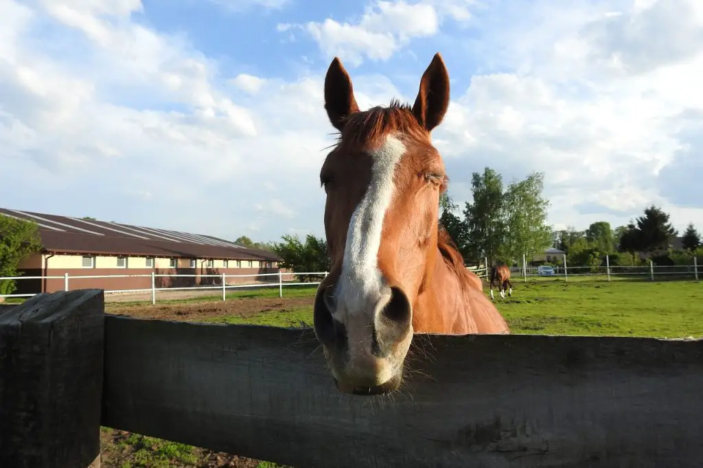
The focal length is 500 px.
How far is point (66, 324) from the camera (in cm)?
110.2
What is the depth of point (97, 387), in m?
1.127
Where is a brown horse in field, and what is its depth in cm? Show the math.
Location: (389, 239)
Edge pixels: (389, 390), (434, 56)
Span in pixels = sqrt((434 - 389)^2 + (390 - 56)^2) = 337 px
True span: about 78.0 cm
Depth = focal length * true span / span in pixels = 500 * 78.0 / 337 = 115.7 cm
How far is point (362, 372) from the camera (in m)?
1.040
